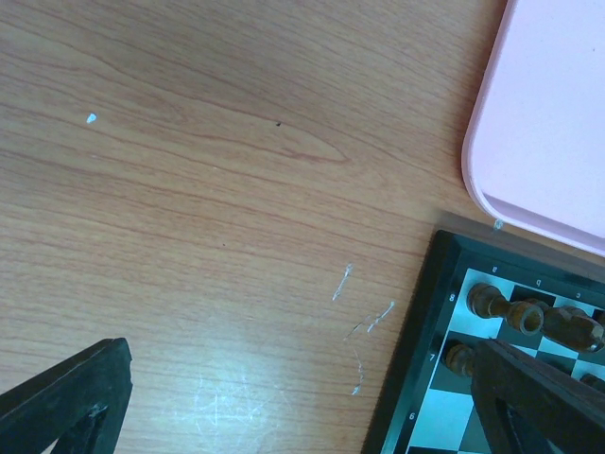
Q: Which is nearer to us in this shot, the surface at x=526, y=233 or the surface at x=237, y=391?
A: The surface at x=237, y=391
Q: Relative to the surface at x=139, y=417, how far back does the surface at x=483, y=220 sit?
A: 0.039 m
Q: How much distance separates the camera from the surface at x=178, y=275?
A: 0.159 m
Q: the camera and the surface at x=361, y=223 more than 0.45 m apart?
A: No
Q: I want to know how far the surface at x=361, y=223 is from the surface at x=237, y=391.
A: 0.099 m
Q: How much is the distance from the surface at x=178, y=275 to the surface at x=483, y=220?
A: 0.161 m
